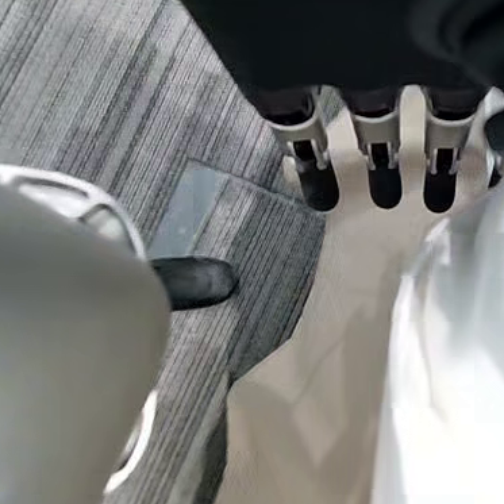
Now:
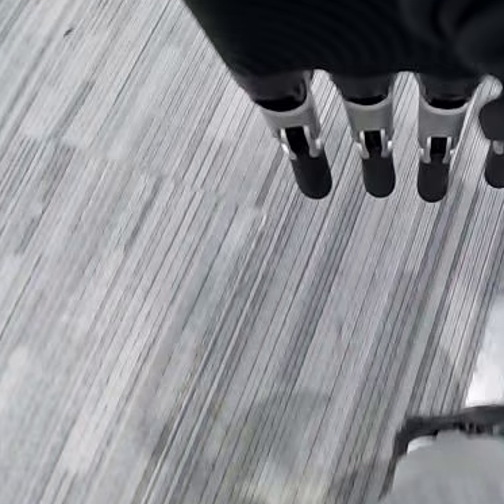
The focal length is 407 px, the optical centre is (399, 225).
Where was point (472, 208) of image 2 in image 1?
[167, 75]
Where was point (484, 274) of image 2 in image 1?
[174, 141]
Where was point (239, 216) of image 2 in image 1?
out of view
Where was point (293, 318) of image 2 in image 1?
out of view
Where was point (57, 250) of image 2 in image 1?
out of view
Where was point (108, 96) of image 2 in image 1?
out of view
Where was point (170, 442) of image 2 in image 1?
out of view
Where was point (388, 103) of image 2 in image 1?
on the gripper
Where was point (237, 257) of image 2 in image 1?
out of view
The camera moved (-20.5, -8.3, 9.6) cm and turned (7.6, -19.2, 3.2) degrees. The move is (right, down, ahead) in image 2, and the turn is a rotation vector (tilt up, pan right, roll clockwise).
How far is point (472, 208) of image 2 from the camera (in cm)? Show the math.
Match in image 1: (167, 75)
Lens distortion: small
Without the rotation = (167, 75) rotated by (-7.6, 19.2, -3.2) degrees = (323, 155)
Shift in x = 323 - 472 = -149 px
Pixels from centre = 323 - 399 = -76 px
Depth = (focal length * move right - pixels from centre * move ahead) / shift = (407 * (-20.5) - (-76) * 9.6) / (-149) = (-8343.5 - (-729.6)) / (-149) = -7613.9 / (-149) = 51.1 cm
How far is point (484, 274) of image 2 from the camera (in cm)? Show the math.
Match in image 1: (174, 141)
Lens distortion: small
Without the rotation = (174, 141) rotated by (-7.6, 19.2, -3.2) degrees = (329, 210)
Shift in x = 329 - 484 = -155 px
Pixels from centre = 329 - 399 = -70 px
Depth = (focal length * move right - pixels from centre * move ahead) / shift = (407 * (-20.5) - (-70) * 9.6) / (-155) = (-8343.5 - (-672)) / (-155) = -7671.5 / (-155) = 49.5 cm
